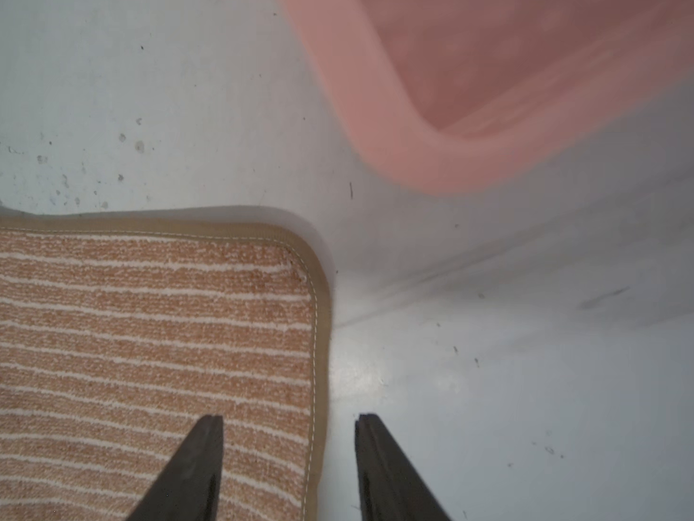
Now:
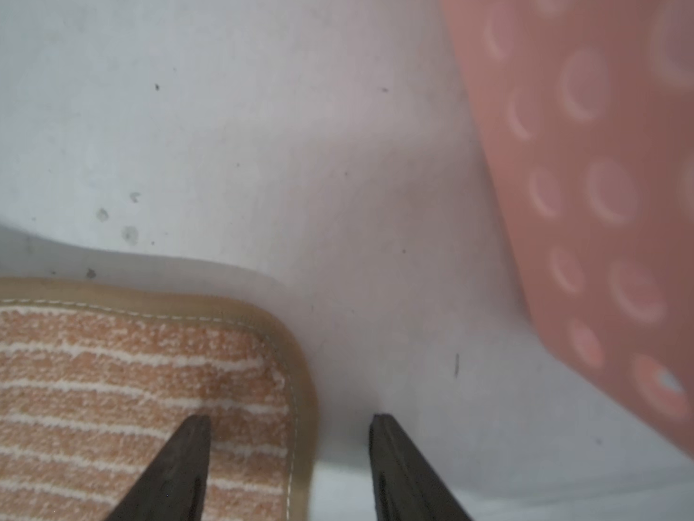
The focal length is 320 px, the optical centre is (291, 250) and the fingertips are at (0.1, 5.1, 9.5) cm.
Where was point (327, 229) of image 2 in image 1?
[254, 115]
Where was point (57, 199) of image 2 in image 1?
[95, 133]
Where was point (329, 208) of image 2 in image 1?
[254, 101]
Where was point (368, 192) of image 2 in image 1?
[275, 85]
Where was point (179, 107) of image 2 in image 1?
[156, 57]
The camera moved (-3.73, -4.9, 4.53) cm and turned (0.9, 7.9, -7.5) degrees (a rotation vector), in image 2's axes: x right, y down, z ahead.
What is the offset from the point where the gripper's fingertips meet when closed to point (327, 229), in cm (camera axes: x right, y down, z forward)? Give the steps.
Match in image 1: (254, 115)
Lens distortion: small, but non-square pixels can throw off triangulation
Estimated depth ≈ 9.1 cm
Right of the camera = (x − centre x) × depth / focal length = (327 − 291) × 9.1 / 320 = 1.0 cm
Down from the camera = (y − centre y) × depth / focal length = (229 − 250) × 9.1 / 320 = -0.6 cm
From the fingertips = (right, down, depth) − fingertips = (1.0, -0.6, 9.1) − (0.1, 5.1, 9.5) = (0.9, -5.7, -0.4) cm
Would closing now pinch that exact spot? no
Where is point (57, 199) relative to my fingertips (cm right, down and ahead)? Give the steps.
Match in image 1: (95, 133)
Lens distortion: small, but non-square pixels can throw off triangulation
Estimated depth ≈ 9.6 cm
Right of the camera = (x − centre x) × depth / focal length = (57 − 291) × 9.6 / 320 = -7.0 cm
Down from the camera = (y − centre y) × depth / focal length = (199 − 250) × 9.6 / 320 = -1.5 cm
From the fingertips = (right, down, depth) − fingertips = (-7.0, -1.5, 9.6) − (0.1, 5.1, 9.5) = (-7.1, -6.6, 0.1) cm
Would closing now pinch that exact spot? no
